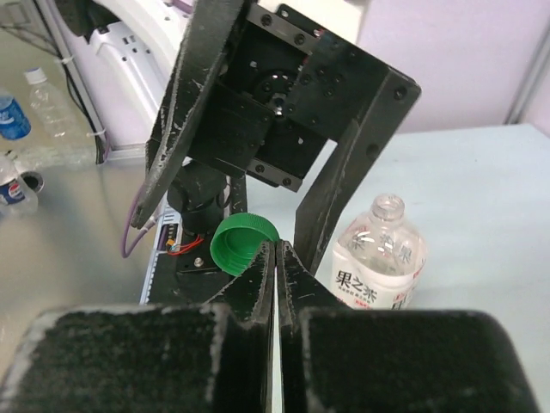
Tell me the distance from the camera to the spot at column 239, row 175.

21.4 cm

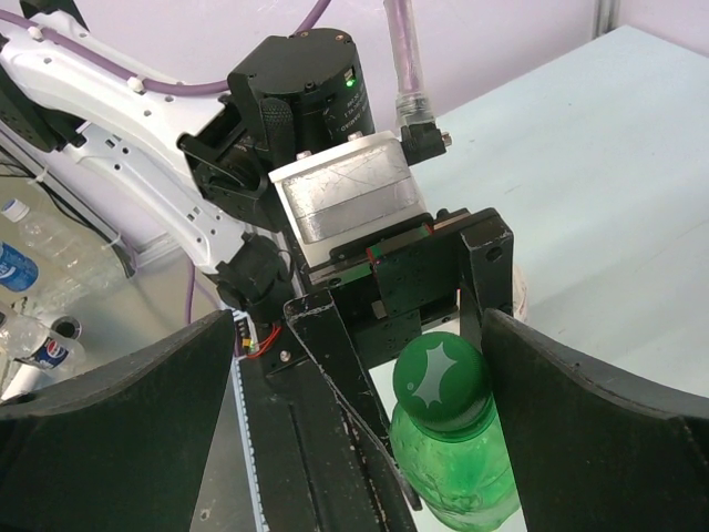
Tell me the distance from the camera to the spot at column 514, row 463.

11.8 cm

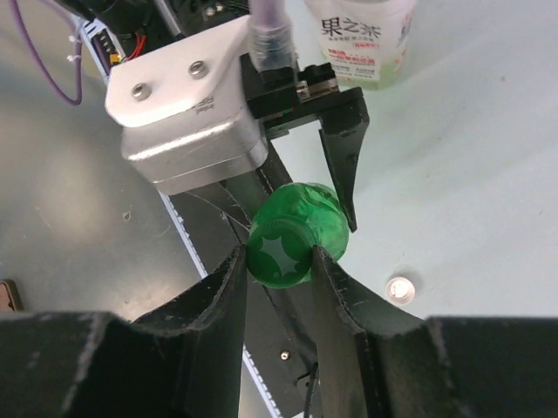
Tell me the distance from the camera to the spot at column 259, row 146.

11.1 cm

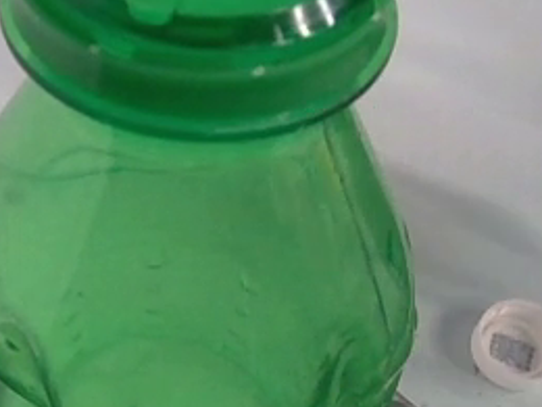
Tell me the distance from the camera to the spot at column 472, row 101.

35.3 cm

